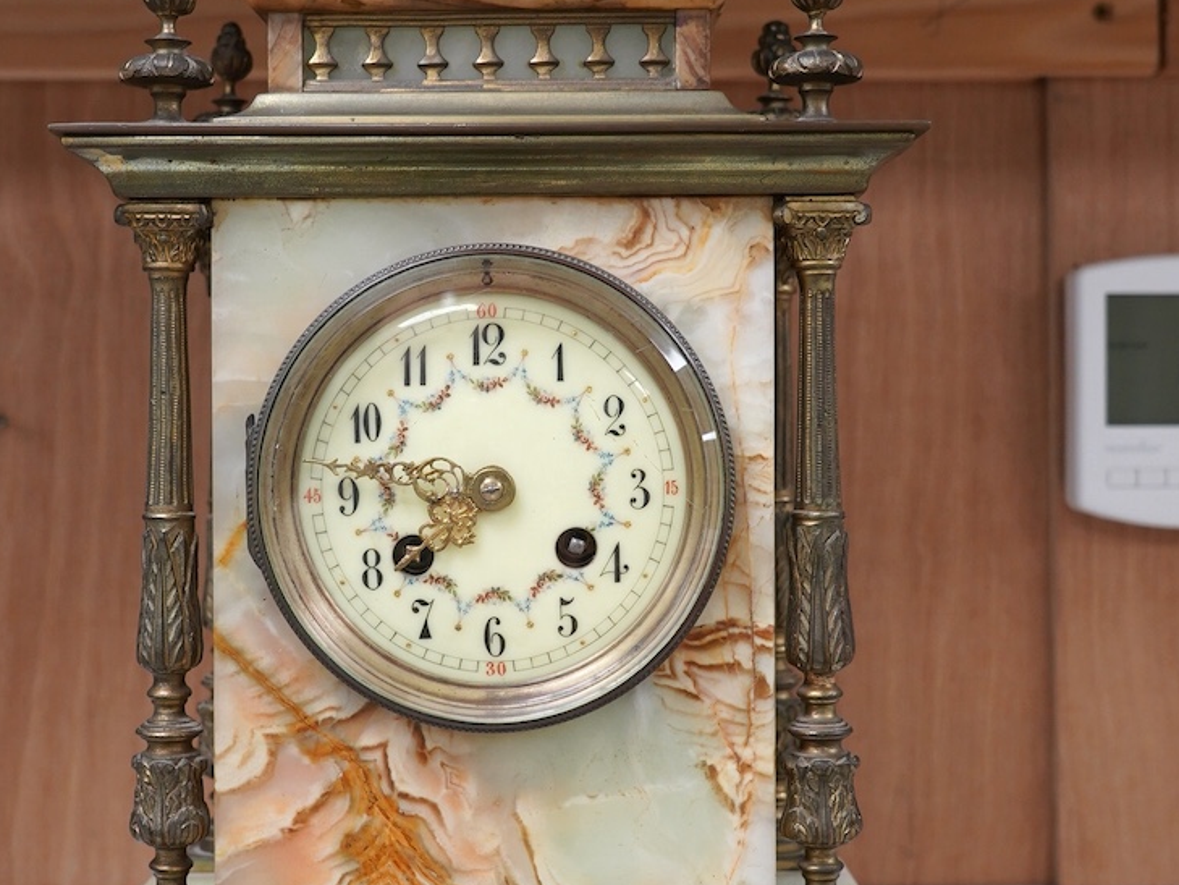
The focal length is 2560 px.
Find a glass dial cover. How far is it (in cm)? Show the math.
Position in the image: (490, 487)
Edges: (248, 482), (730, 487)
Span in the image = √((730 − 248)² + (487 − 482)²) = 482 px
Actual span ≈ 13.9 cm
Depth = focal length × actual span ÷ span in the image = 2560 × 13.9 ÷ 482 = 73.8 cm
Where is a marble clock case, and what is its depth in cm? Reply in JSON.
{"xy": [397, 829], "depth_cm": 74.4}
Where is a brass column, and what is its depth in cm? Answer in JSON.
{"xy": [812, 502], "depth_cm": 74.3}
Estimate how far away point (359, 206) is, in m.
0.743
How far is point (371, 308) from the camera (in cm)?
73.6
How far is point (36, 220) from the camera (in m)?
1.028
